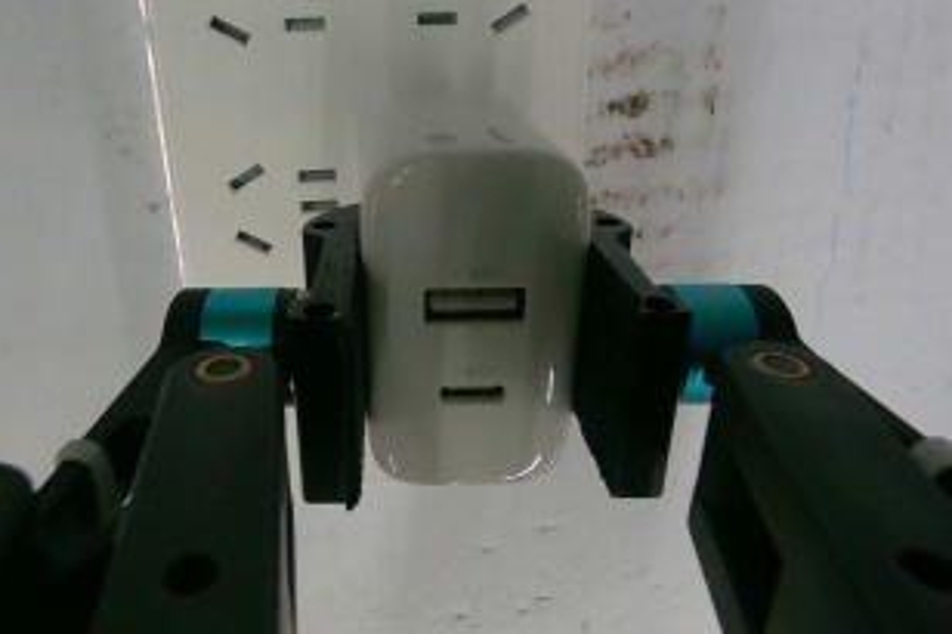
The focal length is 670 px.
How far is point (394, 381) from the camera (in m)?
0.100
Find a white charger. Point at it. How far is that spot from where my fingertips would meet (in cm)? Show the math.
Where the fingertips would meet: pixel (447, 301), depth ≈ 11.2 cm
White charger: pixel (474, 230), depth ≈ 9.2 cm
Forward = object depth - fingertip depth = 9.2 - 11.2 = -2.0 cm
Right of the fingertips ≈ 0.2 cm
Down from the fingertips ≈ -1.1 cm
Straight-line distance = √(forward² + right² + down²) = √((-2.0)² + 0.2² + (-1.1)²) = 2.3 cm
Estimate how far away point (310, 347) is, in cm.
8.1
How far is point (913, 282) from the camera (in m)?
0.190
